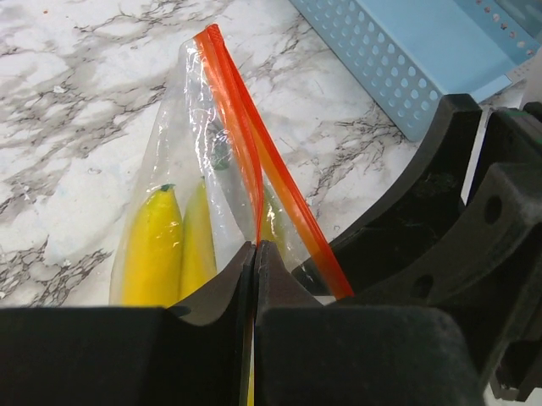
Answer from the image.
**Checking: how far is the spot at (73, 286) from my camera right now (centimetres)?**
28 centimetres or so.

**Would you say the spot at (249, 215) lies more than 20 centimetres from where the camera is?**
nope

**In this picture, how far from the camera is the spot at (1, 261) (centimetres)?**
28 centimetres, roughly.

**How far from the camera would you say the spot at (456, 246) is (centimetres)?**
Maybe 10 centimetres.

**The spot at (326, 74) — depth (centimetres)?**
Maybe 38 centimetres.

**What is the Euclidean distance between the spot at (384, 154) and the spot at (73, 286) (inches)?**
About 13 inches.

